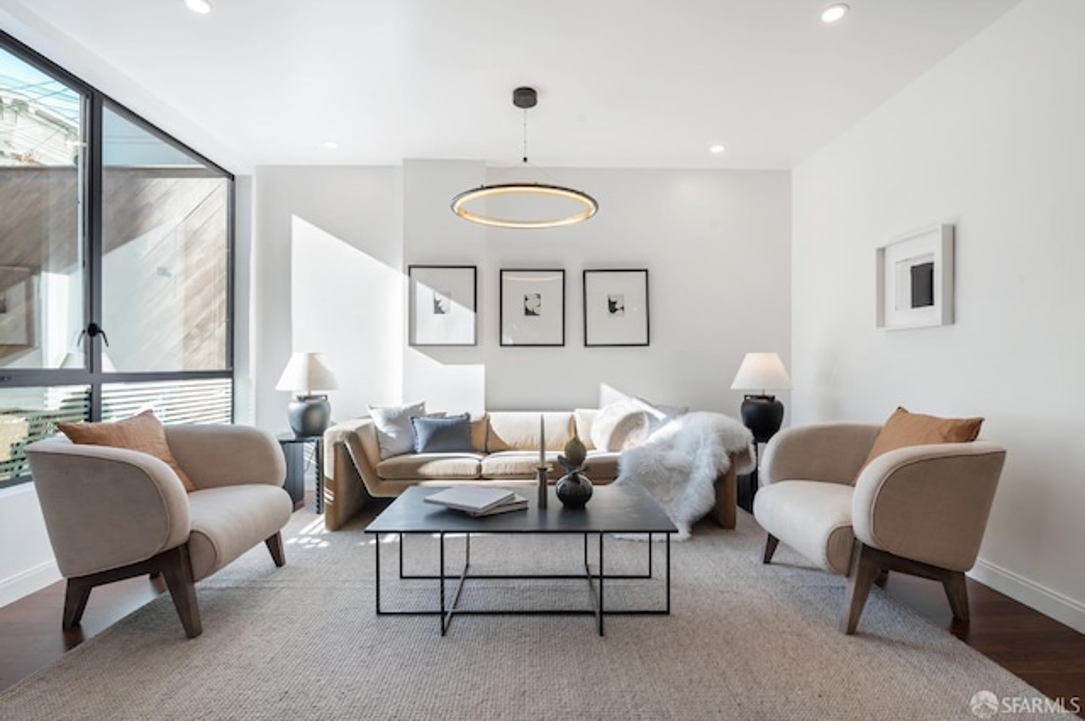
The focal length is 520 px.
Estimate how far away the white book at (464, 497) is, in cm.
223.0
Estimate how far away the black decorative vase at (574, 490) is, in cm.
230.5
